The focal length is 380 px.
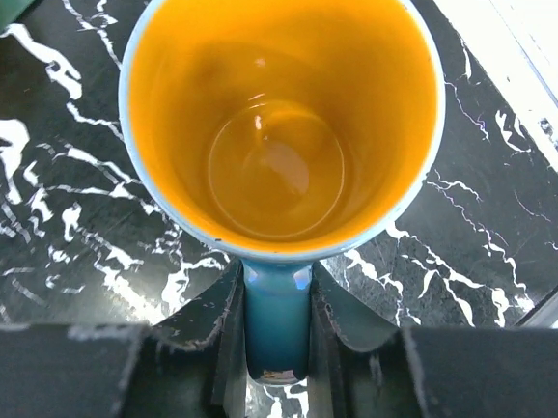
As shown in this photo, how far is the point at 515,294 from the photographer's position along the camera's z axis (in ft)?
0.947

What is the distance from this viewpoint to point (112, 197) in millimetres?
237

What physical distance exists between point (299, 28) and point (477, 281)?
0.245m

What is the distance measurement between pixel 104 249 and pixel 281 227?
14.6 cm

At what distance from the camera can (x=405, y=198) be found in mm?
90

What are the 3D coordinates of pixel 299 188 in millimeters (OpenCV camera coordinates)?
(8, -8, 152)

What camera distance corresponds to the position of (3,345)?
33 mm

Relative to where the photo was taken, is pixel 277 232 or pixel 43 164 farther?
pixel 43 164

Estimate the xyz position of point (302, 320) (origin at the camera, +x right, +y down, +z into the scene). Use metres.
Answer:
(0.007, 0.034, 0.113)

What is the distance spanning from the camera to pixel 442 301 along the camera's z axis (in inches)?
11.05

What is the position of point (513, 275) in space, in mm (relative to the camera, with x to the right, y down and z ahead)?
(180, 51, 286)

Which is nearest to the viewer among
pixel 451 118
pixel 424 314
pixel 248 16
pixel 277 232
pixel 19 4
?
pixel 248 16

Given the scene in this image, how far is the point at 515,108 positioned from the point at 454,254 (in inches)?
4.42

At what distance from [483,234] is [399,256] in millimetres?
67

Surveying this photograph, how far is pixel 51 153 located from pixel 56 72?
0.154ft

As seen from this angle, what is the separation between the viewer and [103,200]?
23.6cm

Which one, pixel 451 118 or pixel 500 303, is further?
pixel 500 303

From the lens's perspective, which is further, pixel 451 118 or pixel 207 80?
pixel 451 118

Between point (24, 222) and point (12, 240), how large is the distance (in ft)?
0.046

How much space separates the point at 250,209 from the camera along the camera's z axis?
0.491 feet

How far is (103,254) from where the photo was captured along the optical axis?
24.1cm

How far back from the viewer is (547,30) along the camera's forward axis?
10.30 inches

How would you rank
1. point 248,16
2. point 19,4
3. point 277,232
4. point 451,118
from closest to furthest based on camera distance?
point 248,16
point 277,232
point 19,4
point 451,118
